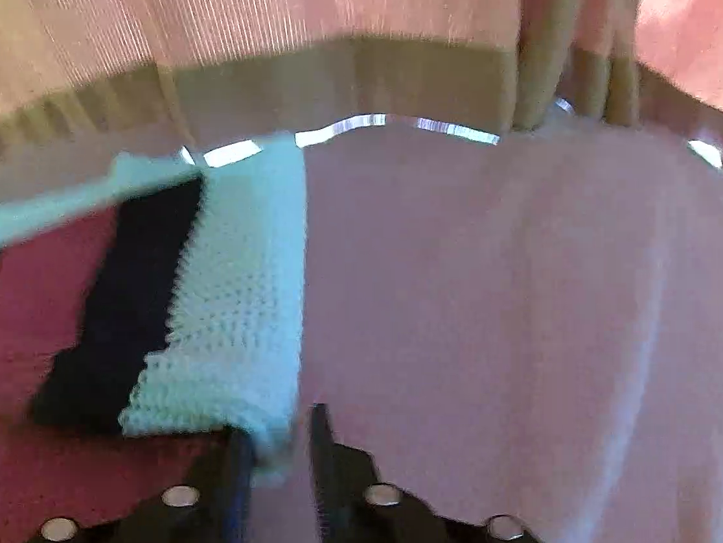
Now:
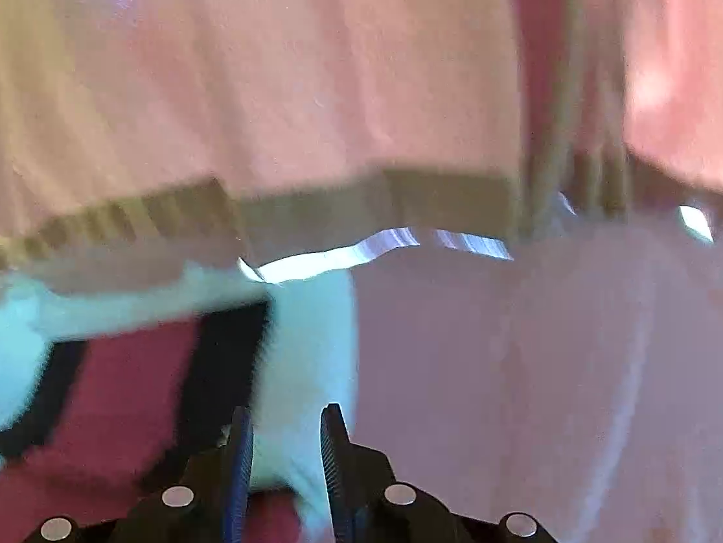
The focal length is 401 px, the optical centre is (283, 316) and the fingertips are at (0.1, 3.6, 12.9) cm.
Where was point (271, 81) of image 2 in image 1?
out of view
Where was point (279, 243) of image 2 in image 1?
[224, 125]
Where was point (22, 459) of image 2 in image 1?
out of view
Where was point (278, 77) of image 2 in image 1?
out of view
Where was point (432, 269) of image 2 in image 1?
[404, 151]
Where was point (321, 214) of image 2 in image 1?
[272, 89]
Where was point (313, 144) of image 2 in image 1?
[262, 7]
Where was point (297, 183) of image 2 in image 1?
[243, 52]
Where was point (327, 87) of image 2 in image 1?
out of view
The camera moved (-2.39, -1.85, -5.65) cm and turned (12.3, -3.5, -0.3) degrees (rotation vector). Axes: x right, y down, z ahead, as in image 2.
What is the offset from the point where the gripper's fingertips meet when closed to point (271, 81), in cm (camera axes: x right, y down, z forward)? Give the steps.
In image 1: out of view, so can't triangulate
Depth: about 27.3 cm
Right of the camera: about -0.9 cm
Down from the camera: about -18.3 cm
From the fingertips = (right, down, depth) - fingertips = (-0.9, -18.3, 27.3) - (0.1, 3.6, 12.9) = (-1.0, -21.9, 14.4) cm
Would the fingertips close on that exact spot? no
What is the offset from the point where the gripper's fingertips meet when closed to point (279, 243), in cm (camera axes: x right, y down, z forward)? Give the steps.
In image 1: (224, 125)
Lens distortion: too large to triangulate
Depth: about 36.7 cm
Right of the camera = (x - centre x) * depth / focal length = (279 - 283) * 36.7 / 401 = -0.4 cm
Down from the camera = (y - centre y) * depth / focal length = (243 - 316) * 36.7 / 401 = -6.7 cm
From the fingertips = (right, down, depth) - fingertips = (-0.4, -6.7, 36.7) - (0.1, 3.6, 12.9) = (-0.5, -10.3, 23.8) cm
Would the fingertips close on that exact spot? no
